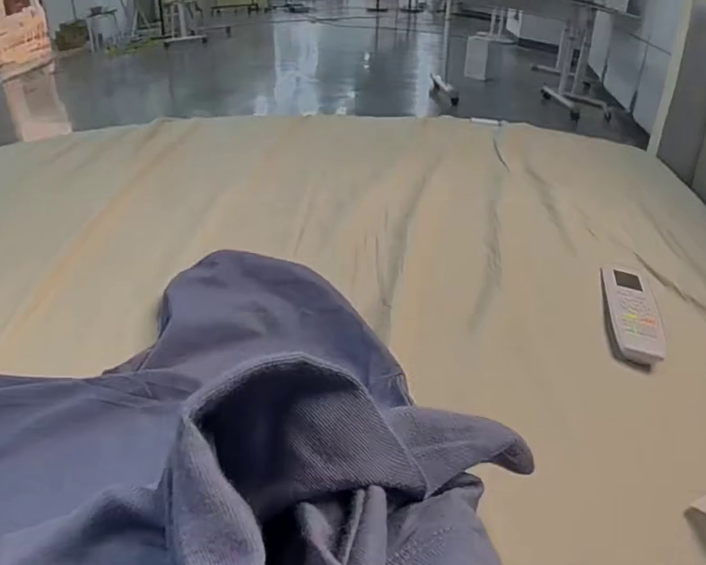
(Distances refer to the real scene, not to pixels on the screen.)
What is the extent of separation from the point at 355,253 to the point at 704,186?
0.61m

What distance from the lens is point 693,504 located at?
0.28 m

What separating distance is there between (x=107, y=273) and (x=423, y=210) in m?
0.35

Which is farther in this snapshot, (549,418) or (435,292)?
(435,292)

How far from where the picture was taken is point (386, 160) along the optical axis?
0.73m

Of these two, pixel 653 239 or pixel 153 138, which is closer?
pixel 653 239

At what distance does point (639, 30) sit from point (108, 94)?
3.67m

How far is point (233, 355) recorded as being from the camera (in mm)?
360

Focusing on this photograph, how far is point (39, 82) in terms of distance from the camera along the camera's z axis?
14.413 ft

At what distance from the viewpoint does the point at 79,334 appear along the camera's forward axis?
16.30 inches

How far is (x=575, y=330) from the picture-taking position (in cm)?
43.0

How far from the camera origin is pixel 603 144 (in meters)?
0.89

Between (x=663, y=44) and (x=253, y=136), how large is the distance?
2.90 metres

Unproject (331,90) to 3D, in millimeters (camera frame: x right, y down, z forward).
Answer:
(-122, -1219, 3120)

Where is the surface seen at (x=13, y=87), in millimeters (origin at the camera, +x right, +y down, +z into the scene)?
(-3424, -2313, 4466)

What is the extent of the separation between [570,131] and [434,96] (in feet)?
2.73

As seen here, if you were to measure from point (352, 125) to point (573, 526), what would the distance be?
74.1 cm

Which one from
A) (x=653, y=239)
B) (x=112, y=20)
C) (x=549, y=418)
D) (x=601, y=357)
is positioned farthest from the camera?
(x=112, y=20)

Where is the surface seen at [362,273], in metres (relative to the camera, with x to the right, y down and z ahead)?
(0.009, -0.008, 0.485)

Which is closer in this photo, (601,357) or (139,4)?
(601,357)

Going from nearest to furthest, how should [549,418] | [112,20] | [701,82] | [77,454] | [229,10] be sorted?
[77,454], [549,418], [701,82], [112,20], [229,10]

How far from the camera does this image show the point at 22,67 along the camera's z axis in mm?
5302

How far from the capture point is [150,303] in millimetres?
447
